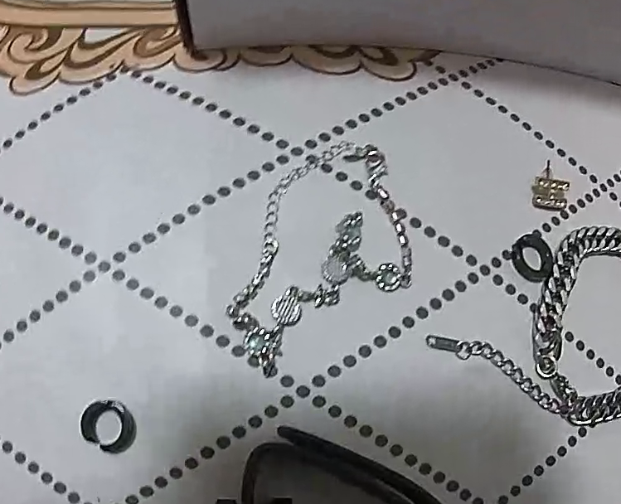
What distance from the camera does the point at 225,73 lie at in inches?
6.02

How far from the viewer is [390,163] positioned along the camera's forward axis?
0.149m

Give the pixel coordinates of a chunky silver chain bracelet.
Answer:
[610, 321]

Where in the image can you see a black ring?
(531,257)

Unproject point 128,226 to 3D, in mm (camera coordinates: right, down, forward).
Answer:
(-49, -8, 134)

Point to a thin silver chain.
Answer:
(327, 257)

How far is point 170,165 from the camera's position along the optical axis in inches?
5.56

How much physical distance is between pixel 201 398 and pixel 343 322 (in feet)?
0.137

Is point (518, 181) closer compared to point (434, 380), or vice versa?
point (434, 380)

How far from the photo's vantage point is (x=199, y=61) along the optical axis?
154 mm

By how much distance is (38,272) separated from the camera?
0.128 metres

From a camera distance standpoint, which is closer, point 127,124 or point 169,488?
point 169,488

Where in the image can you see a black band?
(375, 487)

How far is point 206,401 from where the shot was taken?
12.2 centimetres

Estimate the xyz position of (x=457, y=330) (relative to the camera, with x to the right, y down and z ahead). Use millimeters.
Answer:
(41, 20, 135)

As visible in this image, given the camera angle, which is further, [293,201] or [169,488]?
[293,201]

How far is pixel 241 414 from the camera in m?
0.122

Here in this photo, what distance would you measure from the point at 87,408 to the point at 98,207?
0.184 feet

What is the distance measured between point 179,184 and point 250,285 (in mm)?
36

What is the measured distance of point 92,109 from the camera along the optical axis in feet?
0.476

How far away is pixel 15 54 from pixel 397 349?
16.1cm
